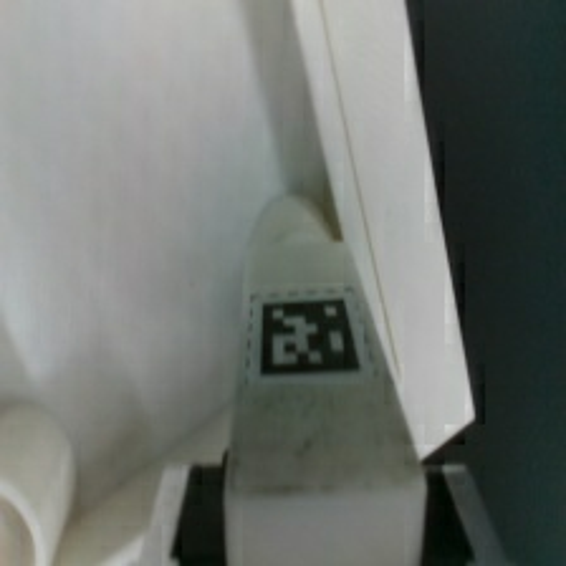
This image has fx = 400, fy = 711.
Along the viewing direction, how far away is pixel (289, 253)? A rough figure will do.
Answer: That's 0.10 m.
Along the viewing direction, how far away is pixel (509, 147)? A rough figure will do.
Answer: That's 0.14 m.
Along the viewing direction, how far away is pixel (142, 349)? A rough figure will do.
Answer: That's 0.15 m.
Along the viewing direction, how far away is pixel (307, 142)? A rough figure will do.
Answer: That's 0.14 m.
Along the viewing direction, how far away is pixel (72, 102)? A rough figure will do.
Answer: That's 0.14 m.
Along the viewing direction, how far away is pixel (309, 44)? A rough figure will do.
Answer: That's 0.11 m.
